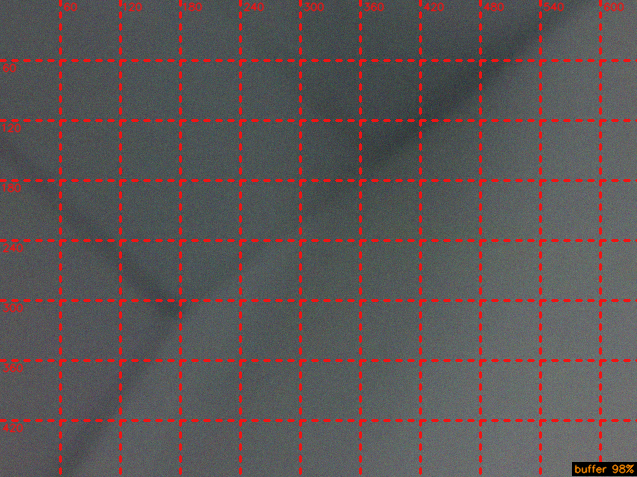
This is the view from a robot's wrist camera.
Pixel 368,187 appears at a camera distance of 4.0 feet.
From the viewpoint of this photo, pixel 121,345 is 4.5 feet away.
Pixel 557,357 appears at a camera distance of 1.9 feet.
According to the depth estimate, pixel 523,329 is 2.1 feet from the camera.
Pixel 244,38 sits 4.1 feet from the camera.
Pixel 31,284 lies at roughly 4.4 feet from the camera.
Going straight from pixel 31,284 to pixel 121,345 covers 0.5 feet.
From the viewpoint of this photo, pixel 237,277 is 4.5 feet away.
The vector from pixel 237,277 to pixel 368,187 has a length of 0.8 feet.
